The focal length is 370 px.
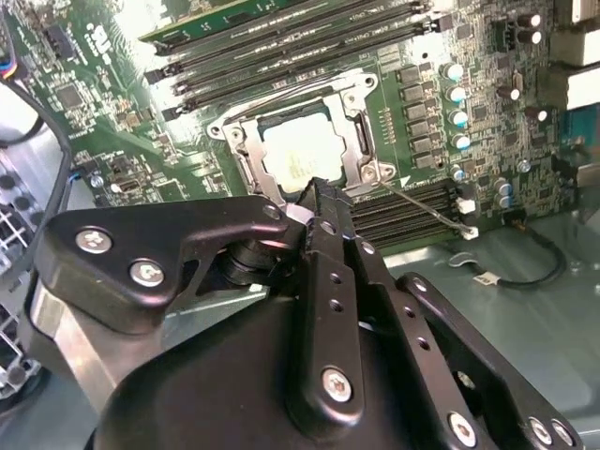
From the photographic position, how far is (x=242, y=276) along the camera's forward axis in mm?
107

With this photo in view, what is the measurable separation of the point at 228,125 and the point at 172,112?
0.034m

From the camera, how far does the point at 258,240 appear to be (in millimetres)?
105

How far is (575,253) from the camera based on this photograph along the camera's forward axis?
0.678ft

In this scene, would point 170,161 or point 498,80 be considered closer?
point 498,80

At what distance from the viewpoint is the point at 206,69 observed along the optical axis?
0.204m

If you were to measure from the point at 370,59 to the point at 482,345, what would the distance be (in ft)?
0.523

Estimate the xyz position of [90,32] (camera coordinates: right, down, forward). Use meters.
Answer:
(-0.112, -0.103, 0.198)

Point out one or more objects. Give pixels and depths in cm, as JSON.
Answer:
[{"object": "thin silvery cpu cover", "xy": [363, 131], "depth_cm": 21.9}, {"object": "small flat square cpu", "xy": [303, 153], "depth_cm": 22.1}]

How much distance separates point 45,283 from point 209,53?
168 mm

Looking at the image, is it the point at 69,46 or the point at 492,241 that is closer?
the point at 69,46

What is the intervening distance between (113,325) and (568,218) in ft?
0.889

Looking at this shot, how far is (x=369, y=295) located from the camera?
103mm

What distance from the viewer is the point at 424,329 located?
0.089 meters

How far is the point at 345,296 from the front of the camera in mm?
87

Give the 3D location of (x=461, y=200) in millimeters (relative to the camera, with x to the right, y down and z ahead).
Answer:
(101, -14, 229)

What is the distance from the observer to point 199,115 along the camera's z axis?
219 mm

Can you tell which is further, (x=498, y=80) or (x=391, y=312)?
(x=498, y=80)
